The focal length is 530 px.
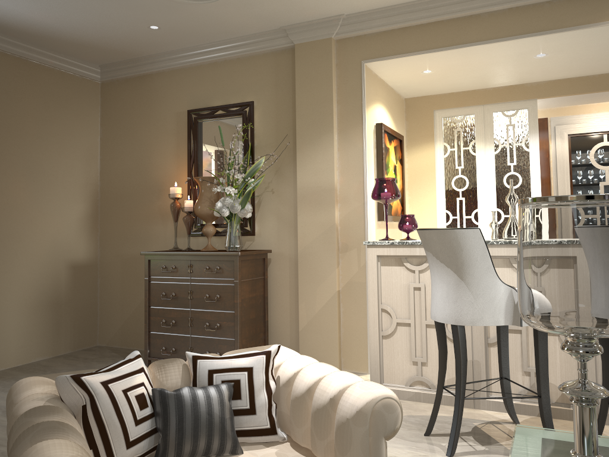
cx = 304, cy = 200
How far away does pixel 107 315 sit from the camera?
444cm

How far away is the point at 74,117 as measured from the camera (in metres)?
4.34

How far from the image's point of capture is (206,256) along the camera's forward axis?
11.4ft

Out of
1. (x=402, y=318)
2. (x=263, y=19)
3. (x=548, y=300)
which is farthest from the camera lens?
(x=263, y=19)

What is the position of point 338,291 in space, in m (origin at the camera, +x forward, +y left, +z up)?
(3.53, -0.23, -0.61)

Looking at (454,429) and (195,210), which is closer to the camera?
(454,429)

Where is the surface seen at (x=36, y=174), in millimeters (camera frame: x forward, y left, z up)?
(3996, 2033, 199)

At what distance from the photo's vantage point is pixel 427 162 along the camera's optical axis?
4.43 metres

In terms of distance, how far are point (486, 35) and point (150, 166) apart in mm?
2719

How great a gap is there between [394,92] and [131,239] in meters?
2.47

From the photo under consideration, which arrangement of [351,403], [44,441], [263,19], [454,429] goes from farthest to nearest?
[263,19]
[454,429]
[351,403]
[44,441]

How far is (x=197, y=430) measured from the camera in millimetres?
1307

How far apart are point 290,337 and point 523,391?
1.59 metres

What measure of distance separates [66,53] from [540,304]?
4.15m

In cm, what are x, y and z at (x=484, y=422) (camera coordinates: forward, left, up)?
(254, -87, -107)

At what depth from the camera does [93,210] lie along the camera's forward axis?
176 inches

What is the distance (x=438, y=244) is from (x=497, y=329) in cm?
63

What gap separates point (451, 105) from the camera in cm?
437

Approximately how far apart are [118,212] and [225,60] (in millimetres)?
1567

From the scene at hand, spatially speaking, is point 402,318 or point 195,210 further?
point 195,210

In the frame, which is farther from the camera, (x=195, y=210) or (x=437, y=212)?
(x=437, y=212)

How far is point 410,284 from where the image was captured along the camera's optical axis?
293 cm

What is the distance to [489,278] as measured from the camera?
7.18 ft
